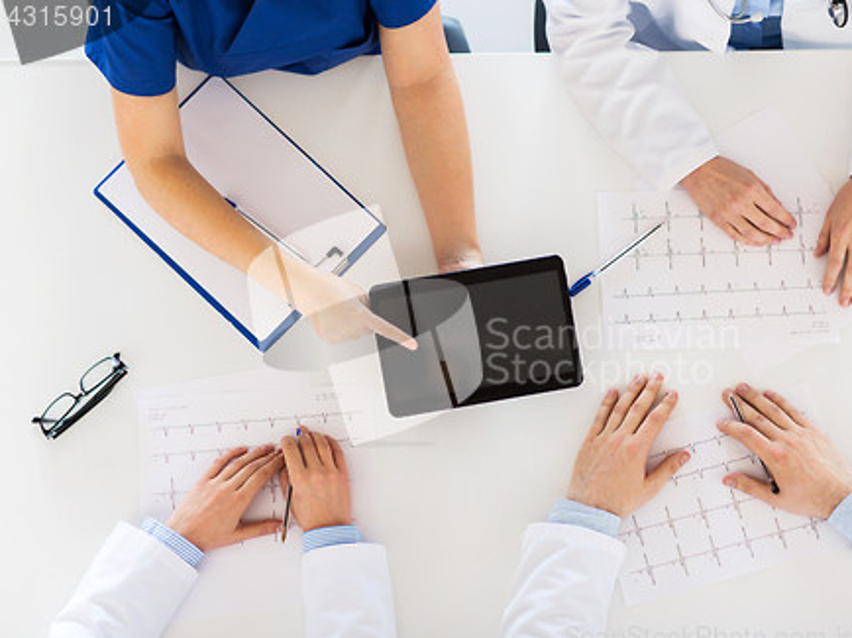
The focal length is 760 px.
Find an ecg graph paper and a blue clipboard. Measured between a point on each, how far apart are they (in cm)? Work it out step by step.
Ecg graph paper: pixel (717, 265), depth ≈ 88.7 cm
Blue clipboard: pixel (258, 189), depth ≈ 88.5 cm
Difference in the image plane ≈ 54.0 cm
Depth difference = 88.7 - 88.5 = 0.2 cm
Distance = √(difference in the image plane² + depth difference²) = √(54.0² + 0.2²) = 54.0 cm
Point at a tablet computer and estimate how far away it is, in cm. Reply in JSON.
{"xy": [478, 336], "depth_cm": 83.0}
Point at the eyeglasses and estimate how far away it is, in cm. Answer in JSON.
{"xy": [83, 399], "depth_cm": 85.9}
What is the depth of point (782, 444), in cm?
84.7
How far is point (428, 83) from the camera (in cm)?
87.4
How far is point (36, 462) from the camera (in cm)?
85.7
